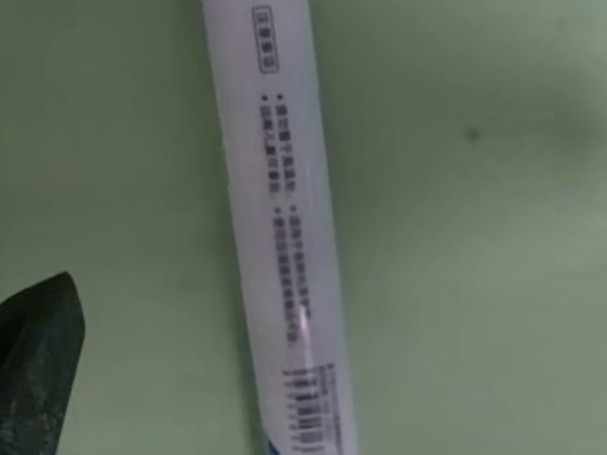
<question>Estimate how far from the lens point (302, 405) is. Report lengths in m.</question>
<answer>0.158 metres.</answer>
<question>Quick one: depth of point (577, 54)? Report lengths in m.</question>
<answer>0.157 metres.</answer>
<question>Along the viewing direction, how far away is the marker at (281, 206)? Report lengths in m.</question>
<answer>0.150 metres.</answer>
